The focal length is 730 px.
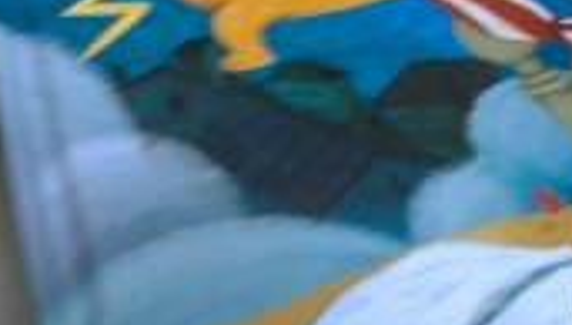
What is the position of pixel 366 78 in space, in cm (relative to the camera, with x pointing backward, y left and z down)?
(-15.6, -1.5, -1.6)

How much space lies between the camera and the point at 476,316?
12.9 centimetres

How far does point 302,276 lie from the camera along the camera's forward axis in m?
0.112

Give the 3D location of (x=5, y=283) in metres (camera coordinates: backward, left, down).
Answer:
(-0.145, 0.059, 0.025)

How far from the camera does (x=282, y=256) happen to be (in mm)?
114

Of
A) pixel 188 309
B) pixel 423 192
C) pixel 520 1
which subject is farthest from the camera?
pixel 520 1

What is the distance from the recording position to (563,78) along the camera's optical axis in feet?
0.583

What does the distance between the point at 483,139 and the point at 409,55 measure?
0.086 feet

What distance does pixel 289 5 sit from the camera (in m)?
0.168

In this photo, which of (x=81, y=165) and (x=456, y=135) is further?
(x=456, y=135)

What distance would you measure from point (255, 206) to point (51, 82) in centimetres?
4.4

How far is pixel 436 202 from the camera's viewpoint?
0.134 metres

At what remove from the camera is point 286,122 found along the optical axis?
13.9 cm

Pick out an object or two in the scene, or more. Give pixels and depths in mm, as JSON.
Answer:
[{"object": "blue book", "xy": [372, 108], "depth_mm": 149}]

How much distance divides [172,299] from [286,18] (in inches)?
2.91

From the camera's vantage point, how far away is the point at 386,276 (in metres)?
0.122

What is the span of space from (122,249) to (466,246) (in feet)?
0.189

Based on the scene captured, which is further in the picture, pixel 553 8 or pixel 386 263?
pixel 553 8
